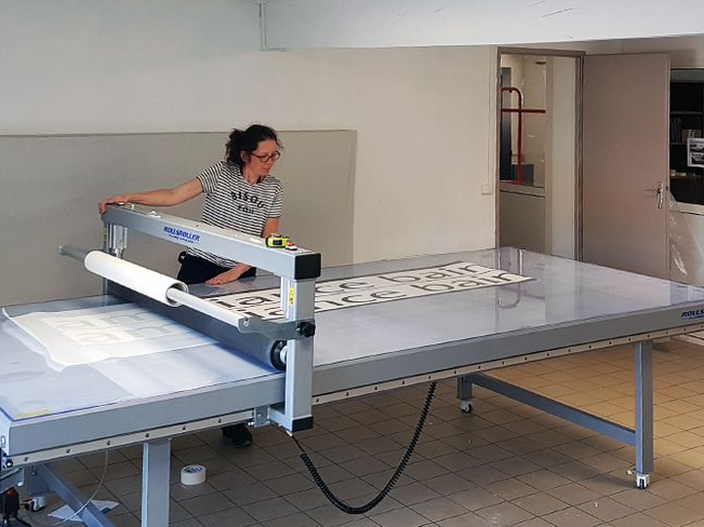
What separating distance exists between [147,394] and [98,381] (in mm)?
202

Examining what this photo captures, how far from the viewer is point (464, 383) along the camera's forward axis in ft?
17.6

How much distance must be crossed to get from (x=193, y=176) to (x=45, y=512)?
195 cm

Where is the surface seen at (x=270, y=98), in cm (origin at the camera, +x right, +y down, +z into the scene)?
(-45, -91, 564)

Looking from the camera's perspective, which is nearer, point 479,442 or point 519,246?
point 479,442

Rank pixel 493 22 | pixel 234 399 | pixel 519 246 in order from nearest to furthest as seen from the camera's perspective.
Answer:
1. pixel 234 399
2. pixel 493 22
3. pixel 519 246

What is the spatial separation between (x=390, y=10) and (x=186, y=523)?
2287mm

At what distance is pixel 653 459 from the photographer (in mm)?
4595

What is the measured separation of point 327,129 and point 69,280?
1.71 m

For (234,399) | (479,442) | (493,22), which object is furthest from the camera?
(479,442)

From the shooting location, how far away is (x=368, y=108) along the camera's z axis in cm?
604

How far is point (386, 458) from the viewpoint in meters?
4.72

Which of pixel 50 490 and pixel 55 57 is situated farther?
pixel 55 57

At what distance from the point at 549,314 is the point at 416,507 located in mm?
961

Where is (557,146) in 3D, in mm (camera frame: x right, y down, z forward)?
(1486, -848, 7394)

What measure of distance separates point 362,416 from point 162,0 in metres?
2.37

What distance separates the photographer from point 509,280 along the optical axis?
4563 mm

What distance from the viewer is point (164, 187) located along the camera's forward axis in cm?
525

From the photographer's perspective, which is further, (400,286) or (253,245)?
(400,286)

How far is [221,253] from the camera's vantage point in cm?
327

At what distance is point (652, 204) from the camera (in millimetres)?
6814

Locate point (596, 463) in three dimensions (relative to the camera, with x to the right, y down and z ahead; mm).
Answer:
(1104, 906, 4617)

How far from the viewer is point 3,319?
3.69 meters
